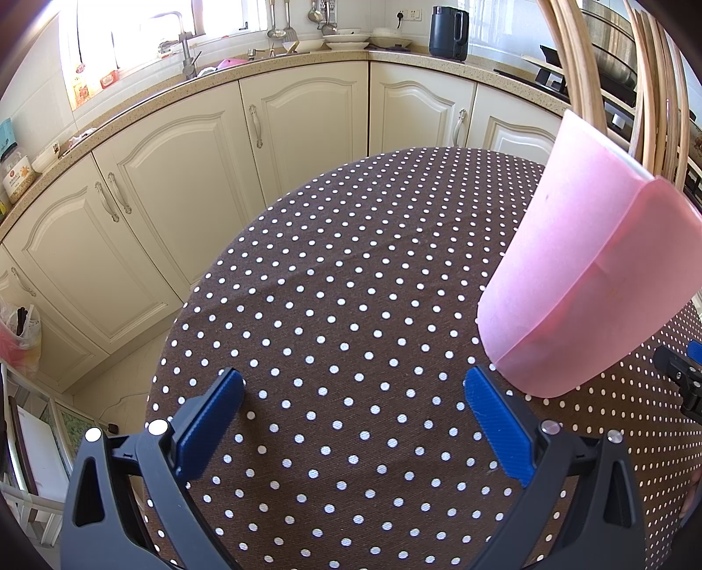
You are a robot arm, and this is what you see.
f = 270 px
Find the distance between the bench at (352, 271) and the camera. Answer in inches.
5.9 inches
Does the spot at pixel (462, 74) lie farther from the camera than the pink holder at (584, 281)? Answer yes or no.
Yes
closer one? the spot at pixel (228, 199) / the spot at pixel (309, 507)
The spot at pixel (309, 507)
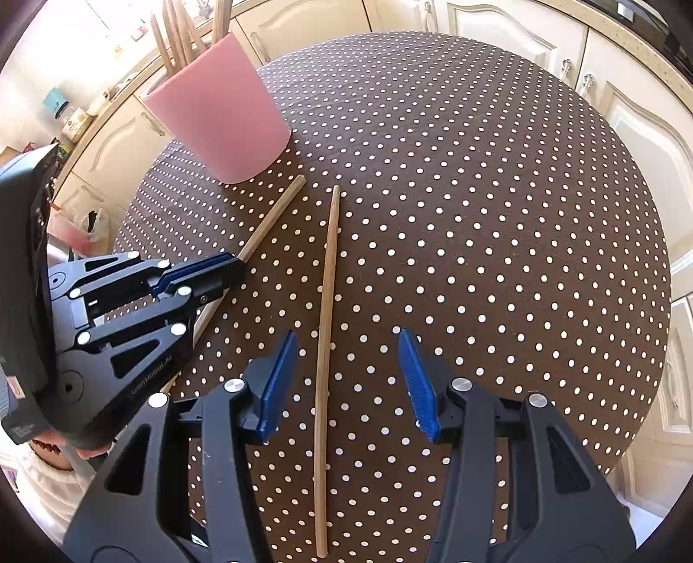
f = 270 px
Find the distance between the spot at pixel (186, 193) and the camera. Answer in inches.
9.2 inches
Does the spot at pixel (377, 435) lie farther from the camera than the spot at pixel (123, 332)? Answer yes or no.
Yes
closer one? the thinner tan wooden chopstick at (327, 329) / the spot at pixel (181, 223)
The thinner tan wooden chopstick at (327, 329)
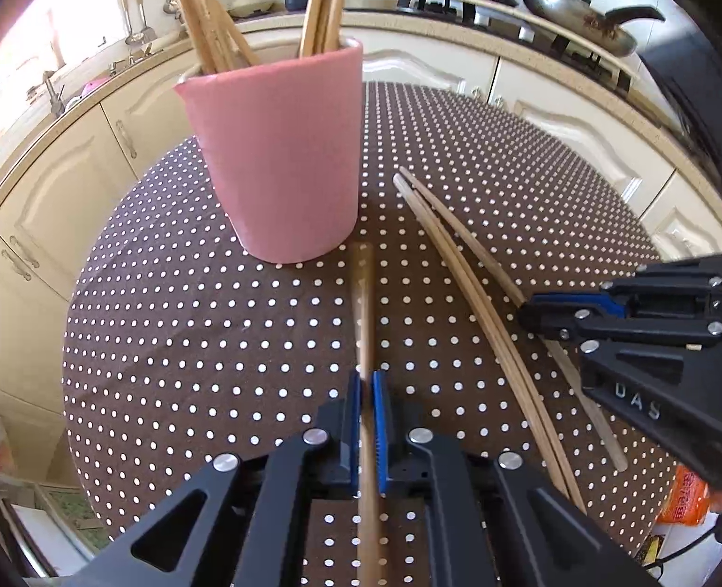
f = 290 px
Find the distance between the pink cup at (277, 157) and the camera. Answer in inches.
4.0 inches
Does the spot at pixel (247, 424) lie farther from the camera than the chopstick at (364, 312)? Answer yes or no.
No
closer one? the spot at pixel (221, 113) / the spot at pixel (547, 379)
The spot at pixel (221, 113)
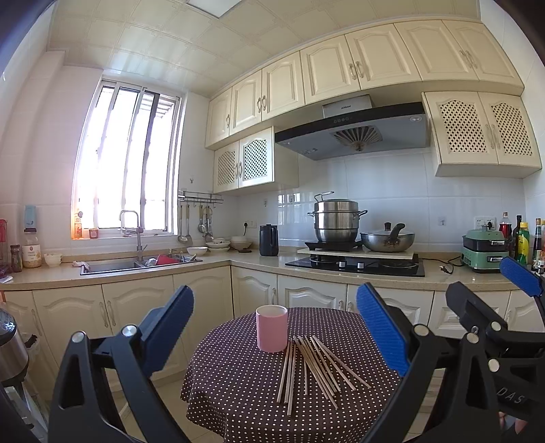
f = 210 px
Find the distance between the thin wooden chopsticks at (312, 366) and the camera. Answer in inches.
16.4 inches
Does the brown polka-dot tablecloth at (238, 392) lie farther from the camera than the spot at pixel (252, 347)? Answer yes or no.
No
closer one? the spot at pixel (300, 266) / the pink ceramic cup at (271, 328)
The pink ceramic cup at (271, 328)
